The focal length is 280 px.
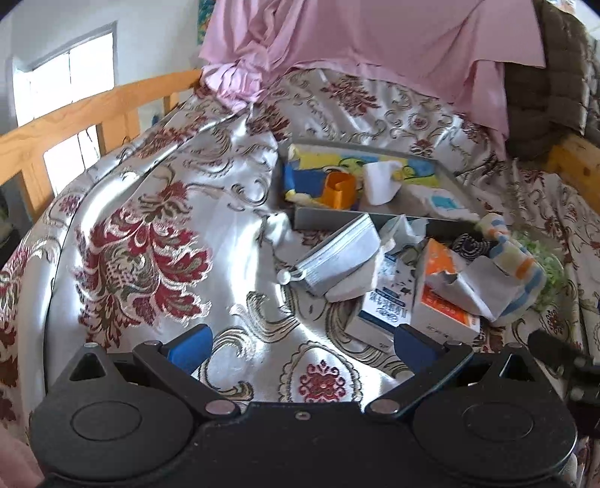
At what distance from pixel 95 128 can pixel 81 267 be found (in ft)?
1.06

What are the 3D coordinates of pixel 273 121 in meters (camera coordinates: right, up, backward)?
(-0.071, 0.322, -0.599)

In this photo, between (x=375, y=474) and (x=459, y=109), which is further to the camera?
(x=459, y=109)

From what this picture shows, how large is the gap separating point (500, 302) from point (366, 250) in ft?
0.58

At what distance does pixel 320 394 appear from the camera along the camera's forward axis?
7.68 inches

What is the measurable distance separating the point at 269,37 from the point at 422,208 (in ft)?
2.92

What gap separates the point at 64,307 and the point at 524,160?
1081 millimetres

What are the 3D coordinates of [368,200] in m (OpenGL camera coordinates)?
(0.093, 0.087, -0.395)

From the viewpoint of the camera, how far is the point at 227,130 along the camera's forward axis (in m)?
0.46

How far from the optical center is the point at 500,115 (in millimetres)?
628

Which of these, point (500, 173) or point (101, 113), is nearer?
point (101, 113)

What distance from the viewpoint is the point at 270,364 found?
0.21m

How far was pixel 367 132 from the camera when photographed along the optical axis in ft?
1.98

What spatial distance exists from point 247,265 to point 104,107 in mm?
406

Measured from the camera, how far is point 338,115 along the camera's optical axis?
60.4 cm

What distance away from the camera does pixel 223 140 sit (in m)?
0.44

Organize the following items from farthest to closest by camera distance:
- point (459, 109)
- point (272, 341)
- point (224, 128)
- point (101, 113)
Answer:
point (459, 109) → point (224, 128) → point (101, 113) → point (272, 341)

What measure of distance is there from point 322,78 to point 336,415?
825 mm

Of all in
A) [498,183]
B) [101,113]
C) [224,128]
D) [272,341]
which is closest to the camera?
[272,341]

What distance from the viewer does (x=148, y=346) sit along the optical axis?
0.288 feet

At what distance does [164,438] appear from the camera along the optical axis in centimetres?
4.5

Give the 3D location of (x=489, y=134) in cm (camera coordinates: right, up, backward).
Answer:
(57.6, 38.6, -66.4)

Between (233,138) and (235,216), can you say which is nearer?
(235,216)
